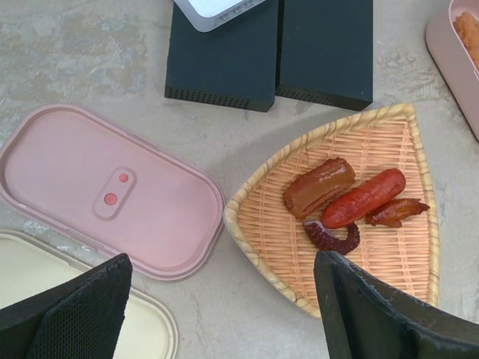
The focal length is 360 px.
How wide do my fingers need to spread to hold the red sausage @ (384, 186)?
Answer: About 1.0 in.
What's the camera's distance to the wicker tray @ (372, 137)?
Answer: About 13.9 in.
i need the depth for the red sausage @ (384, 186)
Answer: About 13.2 in.
